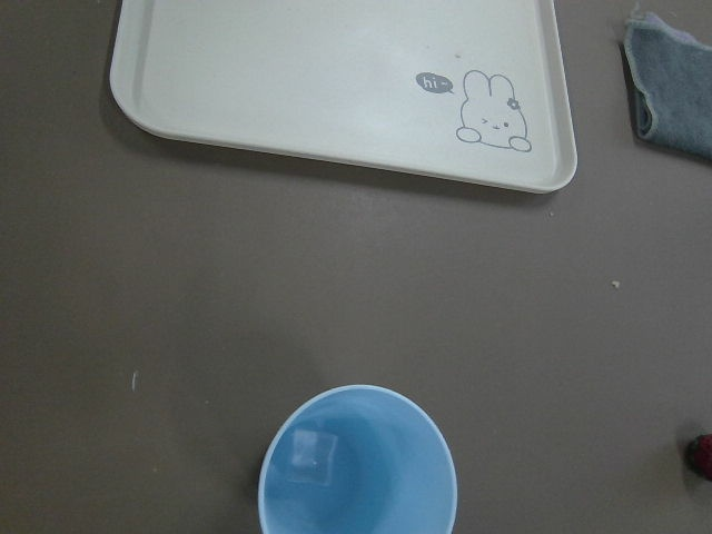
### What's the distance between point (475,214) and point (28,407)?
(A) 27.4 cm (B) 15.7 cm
A

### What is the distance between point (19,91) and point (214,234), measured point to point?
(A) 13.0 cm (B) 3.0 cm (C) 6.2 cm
A

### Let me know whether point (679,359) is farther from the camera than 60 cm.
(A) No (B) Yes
A

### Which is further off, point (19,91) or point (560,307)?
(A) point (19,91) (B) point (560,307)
B

